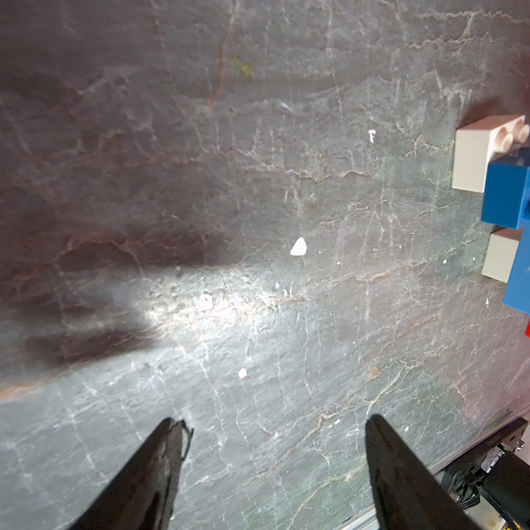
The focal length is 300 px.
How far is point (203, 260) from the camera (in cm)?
11.7
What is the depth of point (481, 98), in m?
0.17
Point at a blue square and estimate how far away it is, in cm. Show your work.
Position in the image: (524, 173)
Endpoints: (518, 227), (529, 147)
Size in the image = sqrt((529 - 518)^2 + (227 - 147)^2) = 81 px
True size: about 4.1 cm
Depth = focal length * true size / size in the image = 300 * 4.1 / 81 = 15.2 cm
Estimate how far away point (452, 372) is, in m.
0.27
